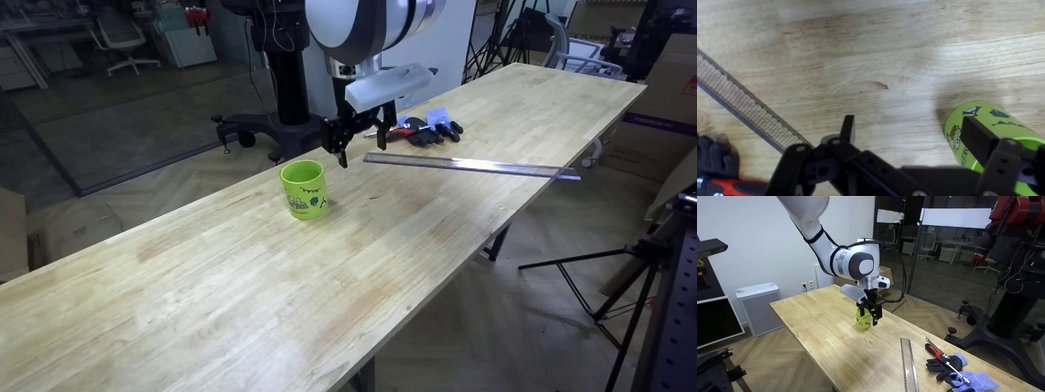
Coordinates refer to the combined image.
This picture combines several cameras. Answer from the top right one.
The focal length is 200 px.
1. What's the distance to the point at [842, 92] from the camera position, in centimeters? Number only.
27.7
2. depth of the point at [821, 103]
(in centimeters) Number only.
28.5
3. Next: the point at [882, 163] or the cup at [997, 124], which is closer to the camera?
point at [882, 163]
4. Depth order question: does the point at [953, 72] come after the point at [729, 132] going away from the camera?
no
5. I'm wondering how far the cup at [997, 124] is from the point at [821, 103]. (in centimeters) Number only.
21.7
